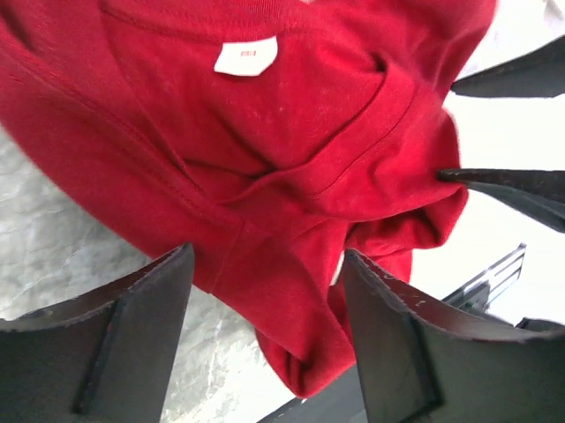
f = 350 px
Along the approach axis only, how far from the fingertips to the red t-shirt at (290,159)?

45 mm

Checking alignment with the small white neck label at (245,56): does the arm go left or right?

left

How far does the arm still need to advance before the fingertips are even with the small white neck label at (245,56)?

66 mm

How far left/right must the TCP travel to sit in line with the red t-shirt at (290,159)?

10 mm to the right

